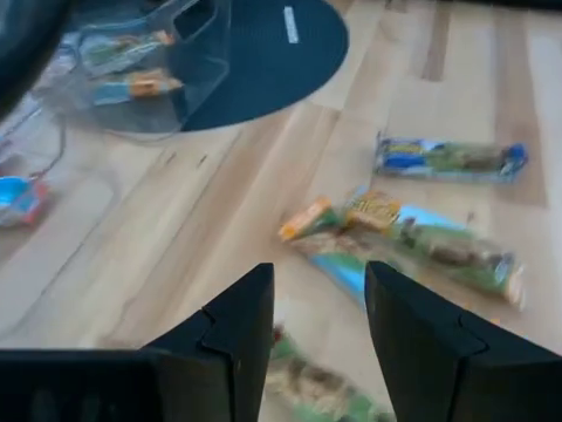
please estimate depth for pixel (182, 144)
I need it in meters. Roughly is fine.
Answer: Close to 0.34 meters.
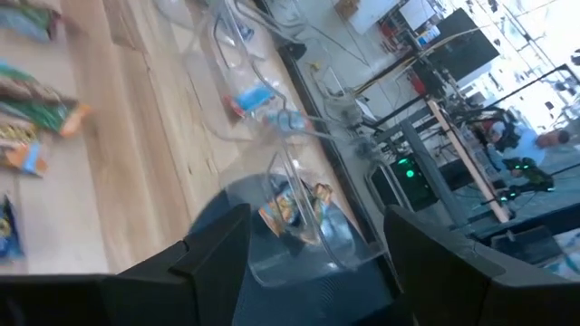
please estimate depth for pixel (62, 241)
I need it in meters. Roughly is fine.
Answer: Close to 0.20 meters.
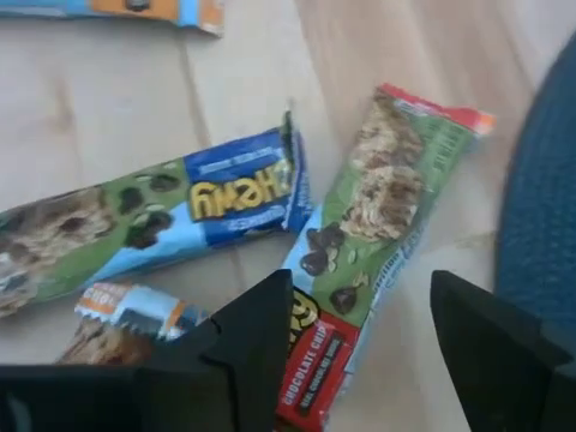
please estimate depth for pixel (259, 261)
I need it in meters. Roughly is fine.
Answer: Close to 0.13 meters.
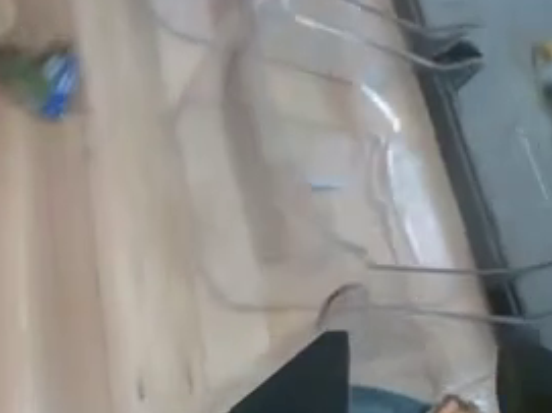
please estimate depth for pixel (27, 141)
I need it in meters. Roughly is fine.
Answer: Close to 0.37 meters.
